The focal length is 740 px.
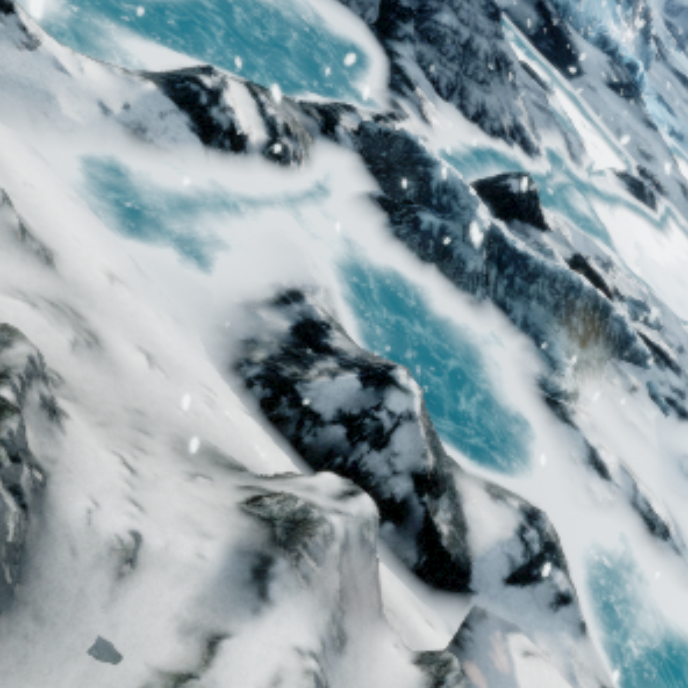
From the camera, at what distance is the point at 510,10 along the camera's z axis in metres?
17.8

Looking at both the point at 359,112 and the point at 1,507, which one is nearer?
the point at 1,507

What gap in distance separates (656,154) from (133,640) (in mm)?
18602

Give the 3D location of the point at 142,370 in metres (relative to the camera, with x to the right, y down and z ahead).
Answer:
(-0.96, 0.17, 3.99)

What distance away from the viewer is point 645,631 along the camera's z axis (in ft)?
18.9

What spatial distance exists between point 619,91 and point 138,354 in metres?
18.3

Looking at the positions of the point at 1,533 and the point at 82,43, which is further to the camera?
the point at 82,43

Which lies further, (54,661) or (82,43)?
(82,43)

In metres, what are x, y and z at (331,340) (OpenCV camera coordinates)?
(-0.06, 0.01, 5.23)

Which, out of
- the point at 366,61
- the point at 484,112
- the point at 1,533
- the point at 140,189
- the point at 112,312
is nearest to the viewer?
the point at 1,533

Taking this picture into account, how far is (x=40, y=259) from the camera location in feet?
13.2

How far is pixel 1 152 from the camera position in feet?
16.1

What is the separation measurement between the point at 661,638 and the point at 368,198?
192 inches

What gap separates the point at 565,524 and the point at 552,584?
3.76 ft

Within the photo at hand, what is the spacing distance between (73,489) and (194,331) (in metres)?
2.48

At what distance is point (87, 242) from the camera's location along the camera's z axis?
4836mm

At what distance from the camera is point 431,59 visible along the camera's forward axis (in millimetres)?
10977

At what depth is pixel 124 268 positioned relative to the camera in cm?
498

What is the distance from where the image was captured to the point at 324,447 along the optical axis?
4.57 meters

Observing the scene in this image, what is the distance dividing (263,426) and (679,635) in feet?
13.9

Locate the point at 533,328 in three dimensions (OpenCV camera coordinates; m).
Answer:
(1.99, -0.15, 7.68)

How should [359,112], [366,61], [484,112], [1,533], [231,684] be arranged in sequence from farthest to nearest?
[484,112] → [366,61] → [359,112] → [231,684] → [1,533]

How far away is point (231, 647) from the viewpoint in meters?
2.48
